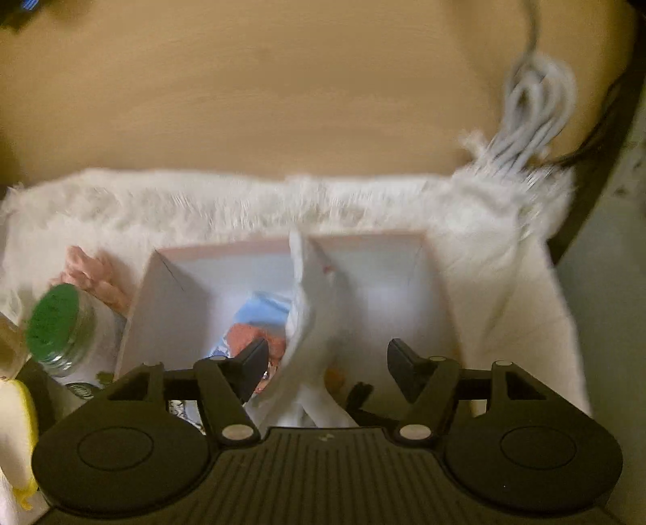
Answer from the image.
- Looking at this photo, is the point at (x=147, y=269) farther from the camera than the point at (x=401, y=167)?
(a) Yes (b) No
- (b)
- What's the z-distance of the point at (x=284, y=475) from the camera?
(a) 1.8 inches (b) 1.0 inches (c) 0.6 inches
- (a)
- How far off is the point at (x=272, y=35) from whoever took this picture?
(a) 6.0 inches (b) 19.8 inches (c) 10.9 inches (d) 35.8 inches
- (a)
